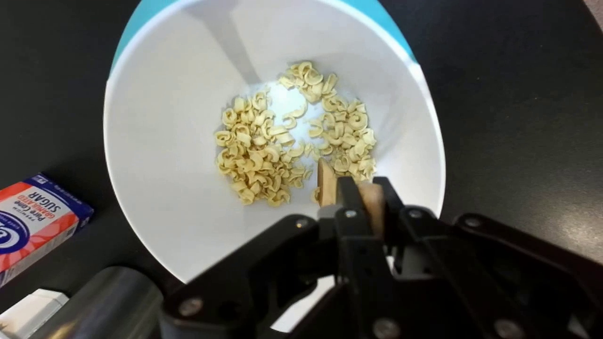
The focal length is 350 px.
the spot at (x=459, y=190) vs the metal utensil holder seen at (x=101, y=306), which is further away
metal utensil holder seen at (x=101, y=306)
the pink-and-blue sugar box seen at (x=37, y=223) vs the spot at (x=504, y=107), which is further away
pink-and-blue sugar box seen at (x=37, y=223)
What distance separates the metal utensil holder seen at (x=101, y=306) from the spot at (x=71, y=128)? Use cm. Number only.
25.8
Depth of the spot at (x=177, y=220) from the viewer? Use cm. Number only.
34.0
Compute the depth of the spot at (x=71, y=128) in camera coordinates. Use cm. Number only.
49.1
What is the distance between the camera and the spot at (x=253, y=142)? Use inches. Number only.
16.0
